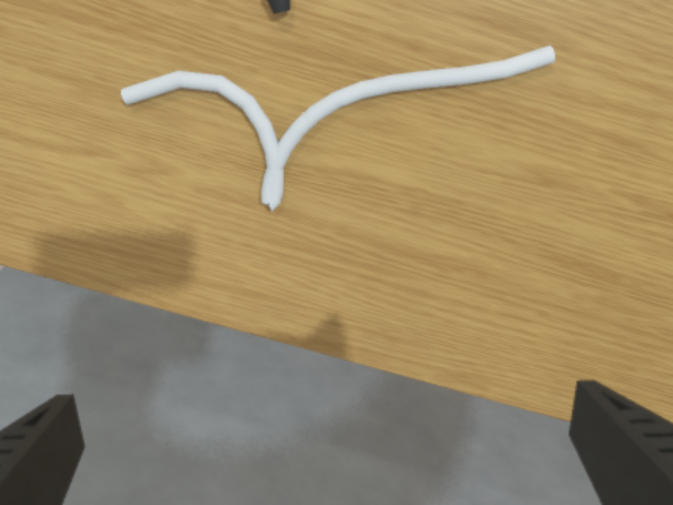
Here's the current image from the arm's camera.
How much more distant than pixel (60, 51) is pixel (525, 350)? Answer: My estimate is 52 millimeters.
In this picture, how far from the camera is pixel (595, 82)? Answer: Its depth is about 236 millimeters.
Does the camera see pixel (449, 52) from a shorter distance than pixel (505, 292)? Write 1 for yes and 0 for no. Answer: 1
